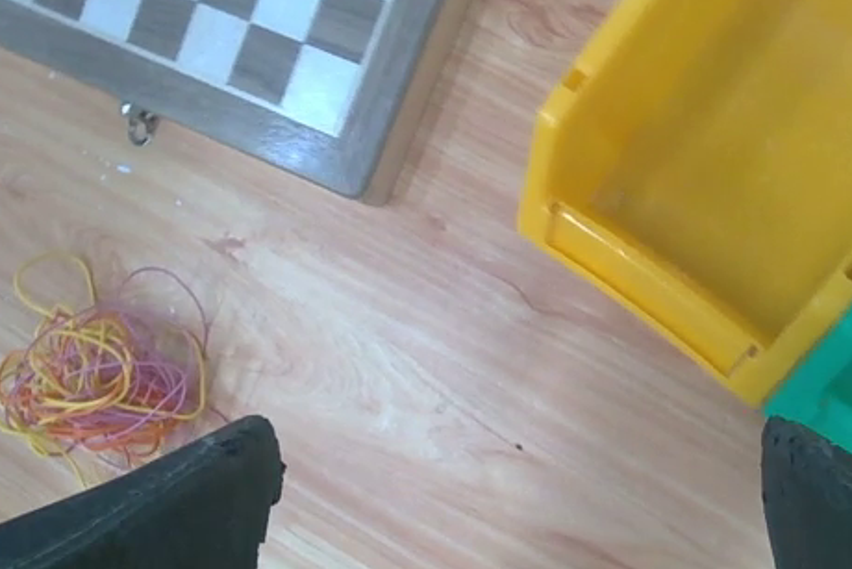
### Measuring sideways from the chessboard at (258, 17), which edge of the frame, left or right, could a ruler reach only in the longest distance?
Right

### To keep a napkin apart from the chessboard at (258, 17), which side of the photo, right or left, should it be placed on?
Right

